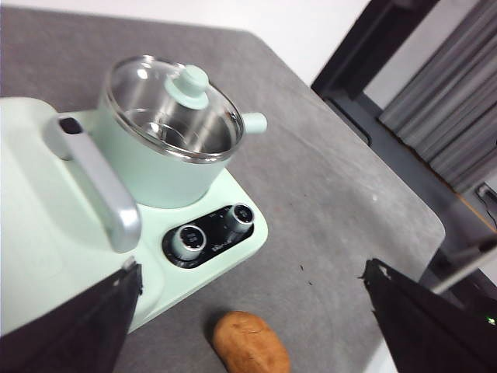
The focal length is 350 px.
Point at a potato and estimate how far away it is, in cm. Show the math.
Position in the image: (250, 342)
Endpoints: (212, 341), (281, 341)
Apparent span = 281 - 212 = 69 px
Physical span ≈ 7.5 cm
Distance from the camera = focal length · physical span / apparent span = 350 · 7.5 / 69 = 38.0 cm
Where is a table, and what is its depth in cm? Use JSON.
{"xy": [326, 195], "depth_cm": 69.6}
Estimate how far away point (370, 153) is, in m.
0.933
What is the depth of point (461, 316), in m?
0.082
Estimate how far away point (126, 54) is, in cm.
66.3
